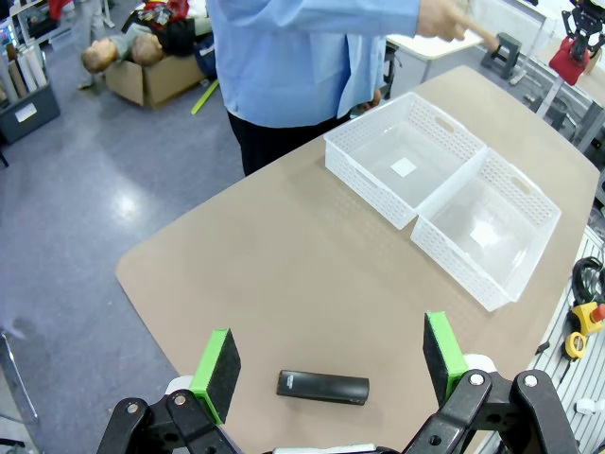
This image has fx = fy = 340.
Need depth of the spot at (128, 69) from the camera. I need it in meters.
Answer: Close to 1.867 m.
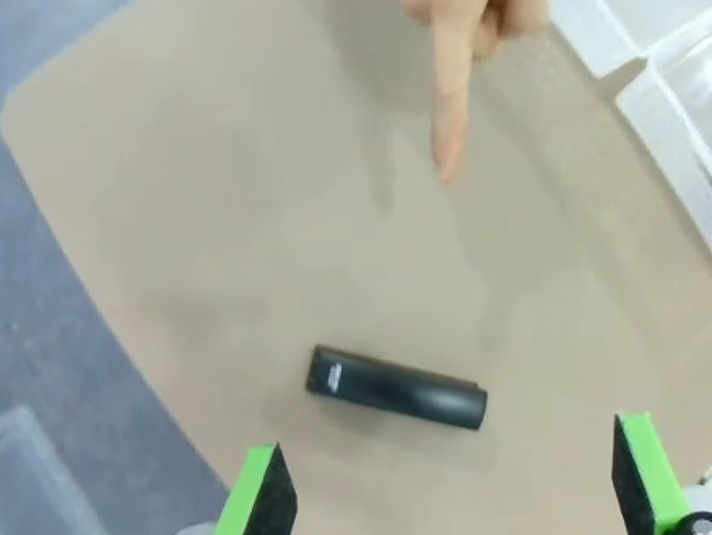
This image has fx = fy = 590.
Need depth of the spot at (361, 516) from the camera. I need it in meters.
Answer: Close to 0.397 m.
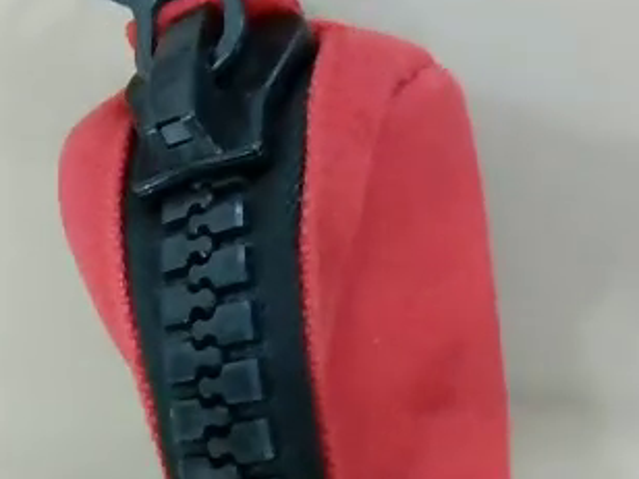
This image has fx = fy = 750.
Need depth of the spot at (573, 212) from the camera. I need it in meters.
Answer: Close to 0.186 m.
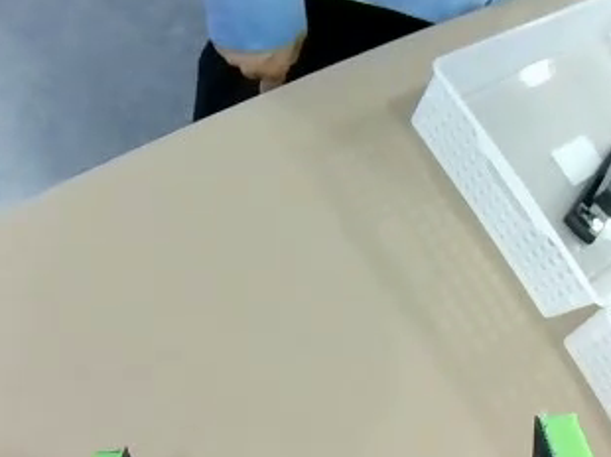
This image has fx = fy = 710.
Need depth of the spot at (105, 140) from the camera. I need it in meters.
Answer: Close to 1.490 m.
